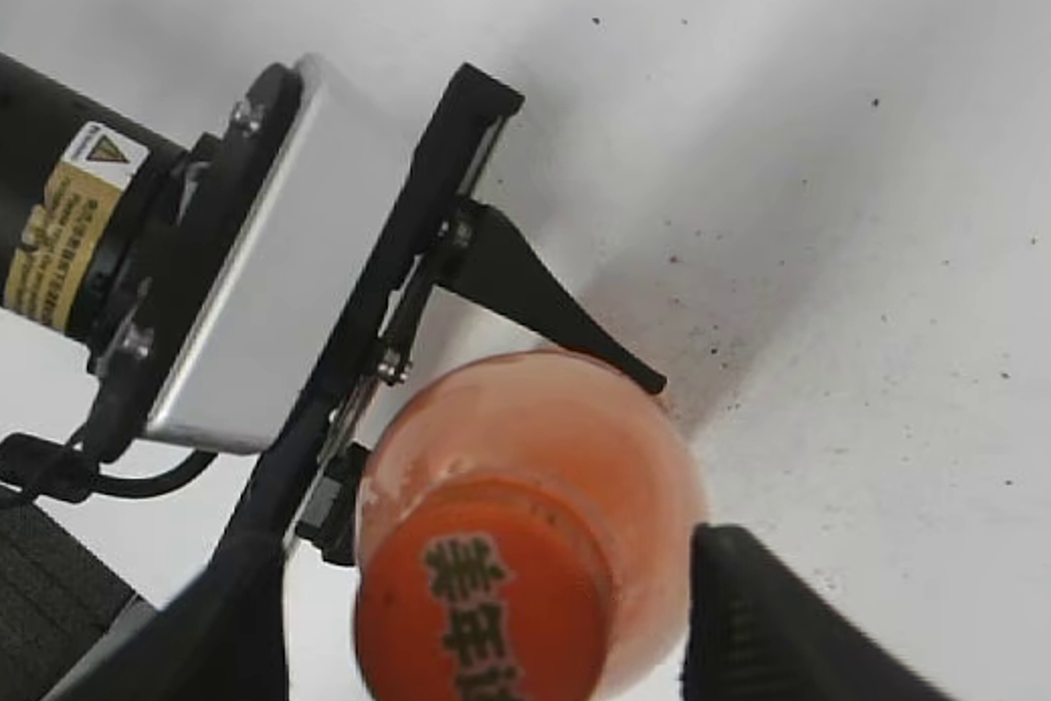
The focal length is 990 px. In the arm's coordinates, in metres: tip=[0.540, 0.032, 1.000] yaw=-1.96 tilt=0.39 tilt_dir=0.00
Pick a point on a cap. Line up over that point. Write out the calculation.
Cap: at (484, 623)
Going straight down, the gripper lands at: (487, 609)
Offset right in the picture ≈ 0.001 m
Offset up in the picture ≈ 0.001 m
Picture right, in the arm's axes = (cos(yaw), sin(yaw)) = (cos(-1.96), sin(-1.96)) = (-0.379, -0.925)
Picture up, in the arm's axes = (-sin(yaw), cos(yaw)) = (0.925, -0.379)
Move = offset right * picture right + offset up * picture up = 0.001 * (-0.379, -0.925) + 0.001 * (0.925, -0.379) = (0.001, -0.001) m
New position = tip + move = (0.540, 0.032) + (0.001, -0.001) = (0.541, 0.031) m
Length of the move = sqrt(0.001^2 + (-0.001)^2) = 0.001 m
Already lined up (within 0.02 m)? 0.001 < 0.02, so yes
